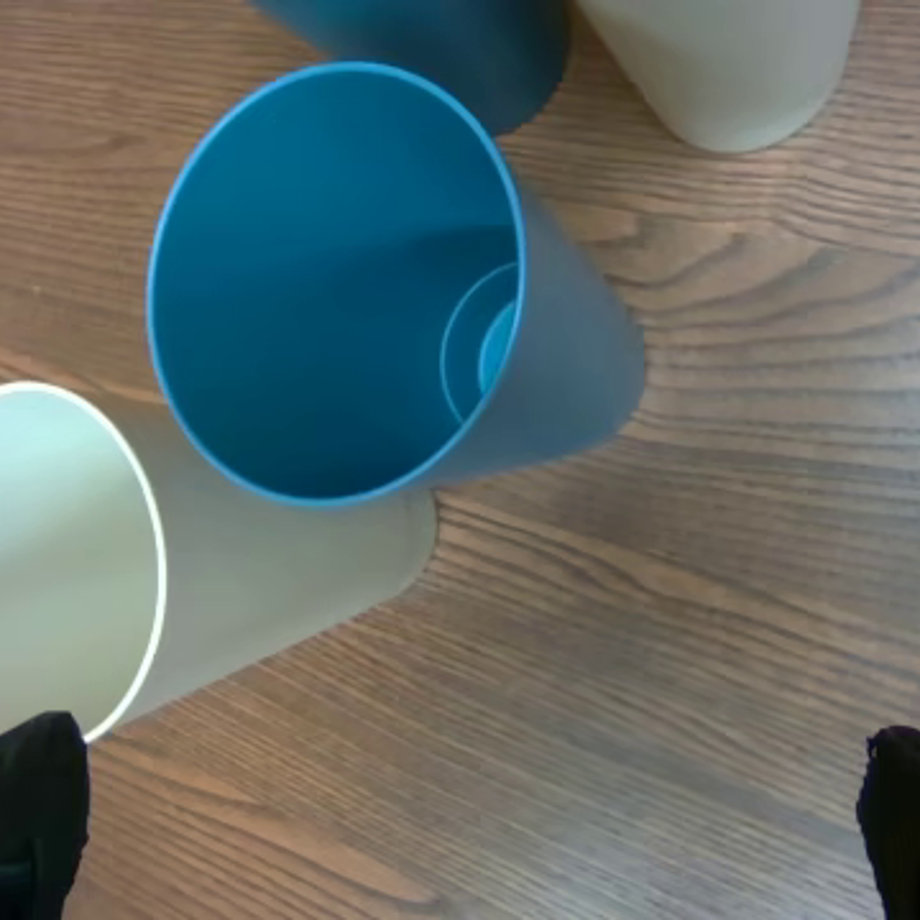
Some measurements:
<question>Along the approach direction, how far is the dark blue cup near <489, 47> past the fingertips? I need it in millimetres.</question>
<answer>Roughly 234 mm ahead of the tips.</answer>
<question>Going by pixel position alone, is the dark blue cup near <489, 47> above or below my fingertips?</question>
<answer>In the photo, the dark blue cup near <489, 47> is above the fingertips.</answer>
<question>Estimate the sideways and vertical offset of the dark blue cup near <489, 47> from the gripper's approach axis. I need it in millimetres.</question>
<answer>It's 2 mm to the right and 75 mm up in the gripper's frame.</answer>
